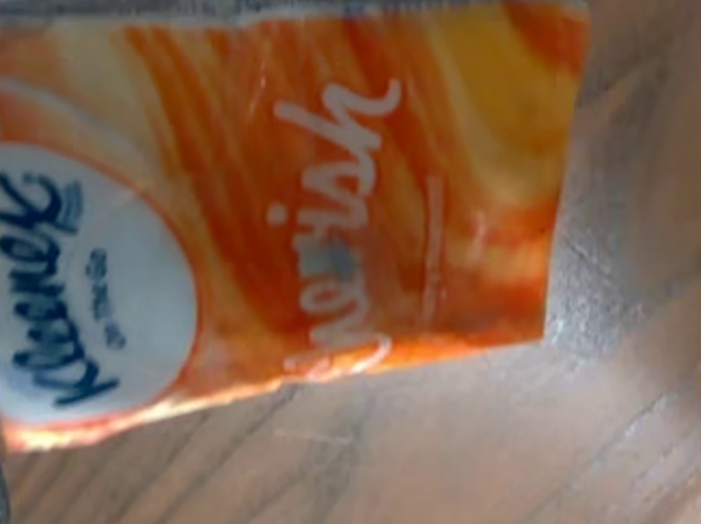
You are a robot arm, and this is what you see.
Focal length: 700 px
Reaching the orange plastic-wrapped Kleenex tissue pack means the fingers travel 1 cm to the left, 4 cm up and 0 cm back.
